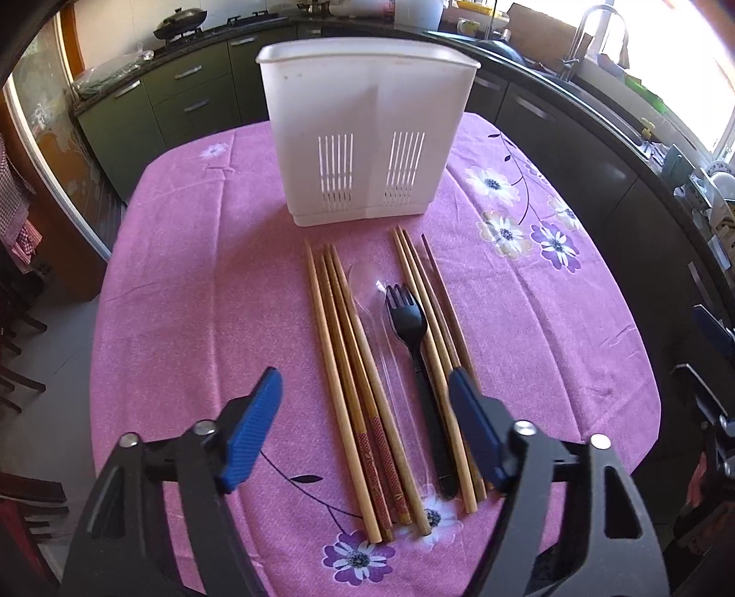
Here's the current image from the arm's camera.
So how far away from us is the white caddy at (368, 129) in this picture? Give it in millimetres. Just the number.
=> 169
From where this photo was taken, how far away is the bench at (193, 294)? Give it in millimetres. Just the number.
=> 214
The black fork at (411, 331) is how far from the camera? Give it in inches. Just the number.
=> 8.0
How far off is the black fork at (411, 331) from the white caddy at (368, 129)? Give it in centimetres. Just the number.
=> 14.8
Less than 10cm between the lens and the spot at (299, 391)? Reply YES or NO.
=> NO
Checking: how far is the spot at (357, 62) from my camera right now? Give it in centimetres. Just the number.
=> 12.1
